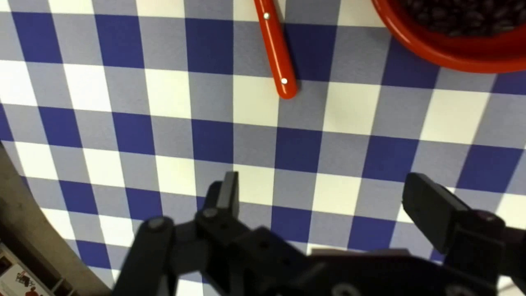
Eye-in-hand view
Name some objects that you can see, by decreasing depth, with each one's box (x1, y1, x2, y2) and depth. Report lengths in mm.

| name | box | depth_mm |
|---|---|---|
| blue checkered tablecloth | [0, 0, 526, 286] | 302 |
| dark brown bean | [431, 7, 448, 20] | 195 |
| dark brown bean | [465, 11, 485, 21] | 193 |
| red bowl | [372, 0, 526, 73] | 189 |

